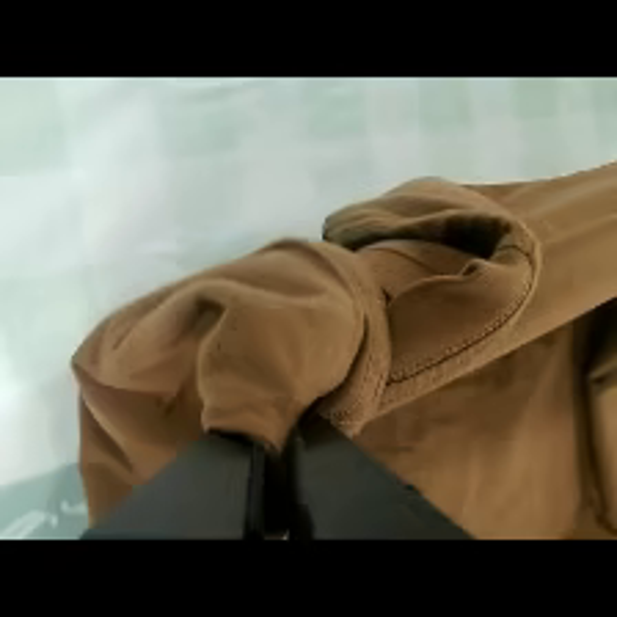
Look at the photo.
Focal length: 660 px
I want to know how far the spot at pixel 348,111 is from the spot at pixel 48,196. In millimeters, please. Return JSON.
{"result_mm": 154}
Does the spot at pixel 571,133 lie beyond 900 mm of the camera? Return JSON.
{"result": false}
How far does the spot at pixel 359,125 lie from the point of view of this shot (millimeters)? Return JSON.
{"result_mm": 336}
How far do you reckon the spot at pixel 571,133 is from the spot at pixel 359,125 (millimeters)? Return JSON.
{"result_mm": 171}
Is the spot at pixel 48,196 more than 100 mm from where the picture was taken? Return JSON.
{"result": true}
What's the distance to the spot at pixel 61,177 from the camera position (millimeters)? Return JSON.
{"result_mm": 263}
